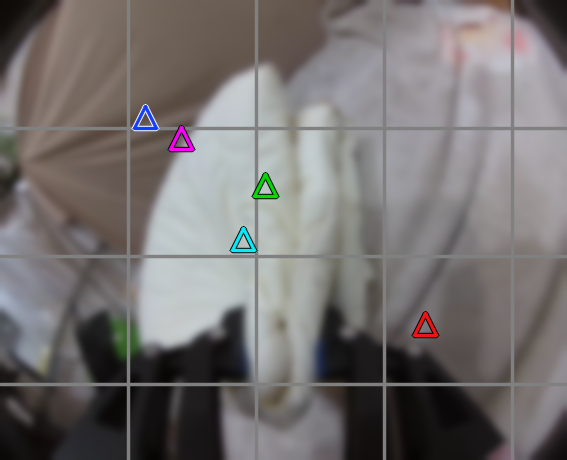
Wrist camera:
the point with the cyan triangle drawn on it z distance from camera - 10.6 cm
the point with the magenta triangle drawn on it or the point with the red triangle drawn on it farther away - the point with the magenta triangle drawn on it
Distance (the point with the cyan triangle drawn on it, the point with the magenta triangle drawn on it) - 67.2 cm
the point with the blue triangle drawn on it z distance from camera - 50.6 cm
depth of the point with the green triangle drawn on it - 11.0 cm
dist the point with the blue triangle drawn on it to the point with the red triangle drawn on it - 77.4 cm
